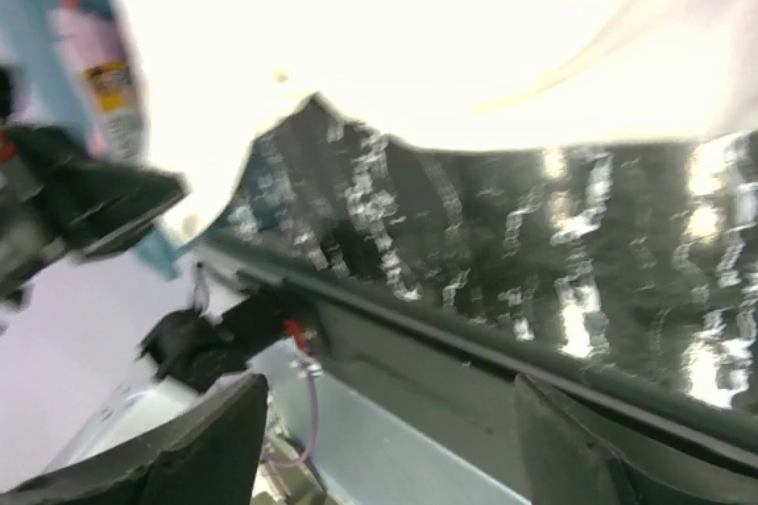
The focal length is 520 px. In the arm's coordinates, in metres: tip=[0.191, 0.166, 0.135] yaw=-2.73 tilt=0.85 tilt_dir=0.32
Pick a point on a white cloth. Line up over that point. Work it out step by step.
White cloth: at (741, 65)
Going straight down, the gripper lands at: (627, 207)
Offset right in the picture: about 0.020 m
Offset up in the picture: about 0.062 m
Picture right, in the arm's axes = (cos(yaw), sin(yaw)) = (cos(-2.73), sin(-2.73)) = (-0.916, -0.400)
Picture up, in the arm's axes = (-sin(yaw), cos(yaw)) = (0.400, -0.916)
Move = offset right * picture right + offset up * picture up = 0.020 * (-0.916, -0.400) + 0.062 * (0.400, -0.916) = (0.006, -0.065) m
Target = tip + move = (0.191, 0.166) + (0.006, -0.065) = (0.197, 0.101) m
Distance to move = sqrt(0.006^2 + (-0.065)^2) = 0.065 m
Lined up before moving (within 0.02 m)? 0.065 >= 0.02, so no
